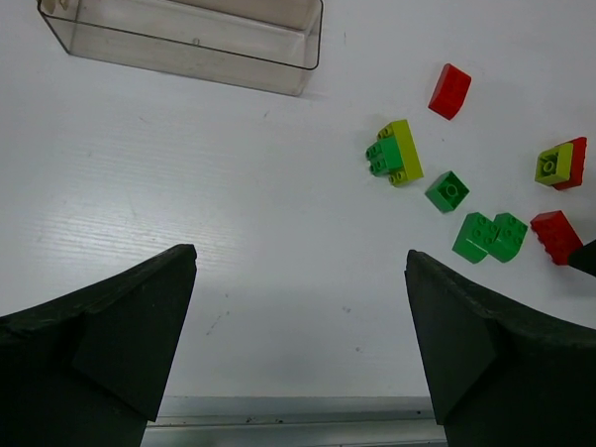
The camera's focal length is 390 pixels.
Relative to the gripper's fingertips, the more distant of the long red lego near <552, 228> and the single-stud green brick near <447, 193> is the long red lego.
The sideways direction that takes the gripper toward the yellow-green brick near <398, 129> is right.
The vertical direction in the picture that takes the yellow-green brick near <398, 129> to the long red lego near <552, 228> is down.
